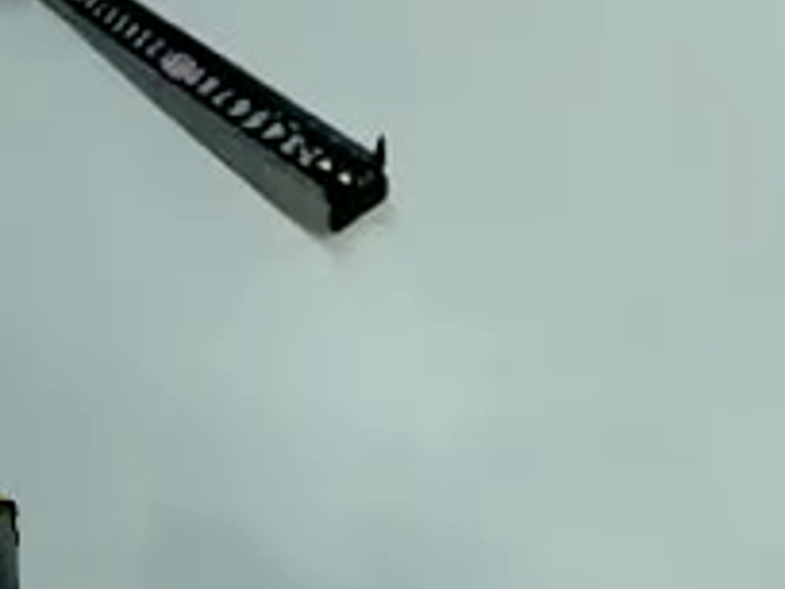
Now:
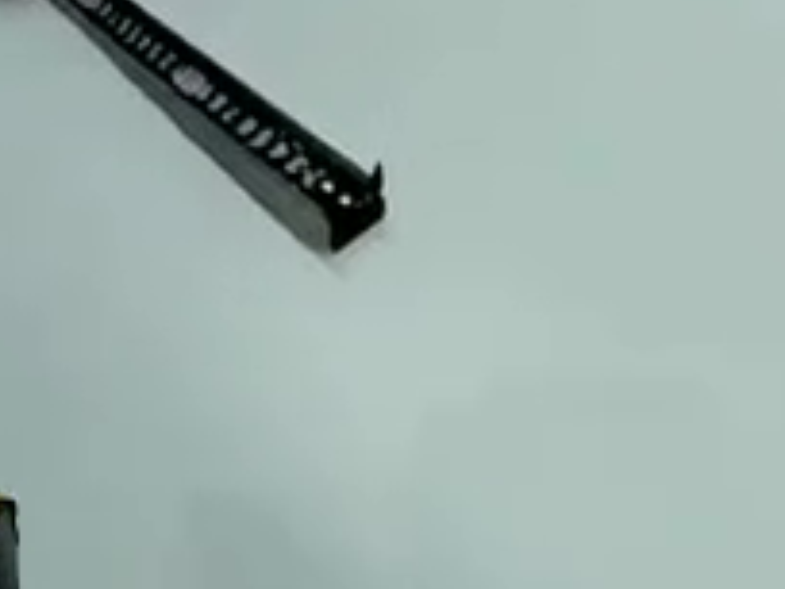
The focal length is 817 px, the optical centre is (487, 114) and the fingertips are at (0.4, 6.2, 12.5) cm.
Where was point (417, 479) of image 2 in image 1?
[425, 470]
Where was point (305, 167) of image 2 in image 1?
[302, 146]
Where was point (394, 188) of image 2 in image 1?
[396, 167]
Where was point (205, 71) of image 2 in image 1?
[196, 55]
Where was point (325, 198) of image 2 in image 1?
[323, 177]
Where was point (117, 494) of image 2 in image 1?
[96, 488]
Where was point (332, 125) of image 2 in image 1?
[329, 108]
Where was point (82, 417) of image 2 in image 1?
[62, 407]
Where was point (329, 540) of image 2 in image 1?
[329, 538]
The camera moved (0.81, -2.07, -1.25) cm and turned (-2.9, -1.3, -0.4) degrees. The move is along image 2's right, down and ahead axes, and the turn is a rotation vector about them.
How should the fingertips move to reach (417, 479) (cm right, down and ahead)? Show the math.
Same point in image 1: (425, 470)
Lens distortion: too large to triangulate
Depth by eye ≈ 20.9 cm
Right of the camera ≈ -1.9 cm
Down from the camera ≈ 10.1 cm
Offset = (right, down, depth) - fingertips = (-1.9, 10.1, 20.9) - (0.4, 6.2, 12.5) = (-2.3, 3.9, 8.4) cm
Is that point where the fingertips would close? no
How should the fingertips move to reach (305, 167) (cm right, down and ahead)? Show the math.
Same point in image 1: (302, 146)
Lens distortion: small
Corrected for the turn = (302, 146) rotated by (2.9, 1.3, 0.4) degrees = (321, 103)
Disparity in y = 103 - 167 = -64 px
Pixels from centre = 103 - 114 = -11 px
Depth = (focal length · move down - pixels from centre · move ahead) / disparity = (817 · (-2.07) - (-11) · (-1.25)) / (-64) = (-1691.19 - 13.75) / (-64) = -1704.94 / (-64) = 26.6 cm
Right of the camera = (x - centre x) · depth / focal length = (305 - 487) · 26.6 / 817 = -5.9 cm
Down from the camera = (y - centre y) · depth / focal length = (167 - 114) · 26.6 / 817 = 1.7 cm
Offset = (right, down, depth) - fingertips = (-5.9, 1.7, 26.6) - (0.4, 6.2, 12.5) = (-6.3, -4.5, 14.1) cm
Is that point where the fingertips would close? no
